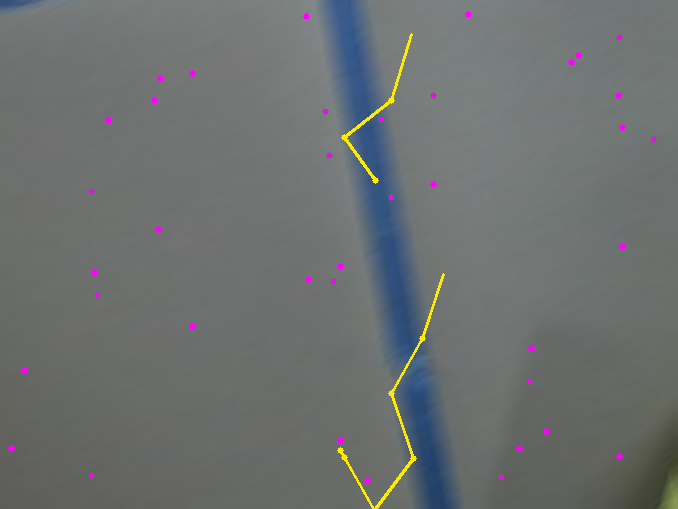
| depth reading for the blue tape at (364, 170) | 343 millimetres |
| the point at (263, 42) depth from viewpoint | 341 millimetres |
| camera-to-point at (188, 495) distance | 346 millimetres |
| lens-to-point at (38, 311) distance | 342 millimetres |
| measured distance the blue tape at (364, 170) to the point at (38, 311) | 108 millimetres |
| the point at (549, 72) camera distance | 343 millimetres |
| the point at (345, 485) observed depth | 348 millimetres |
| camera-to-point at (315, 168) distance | 343 millimetres |
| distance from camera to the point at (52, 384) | 344 millimetres |
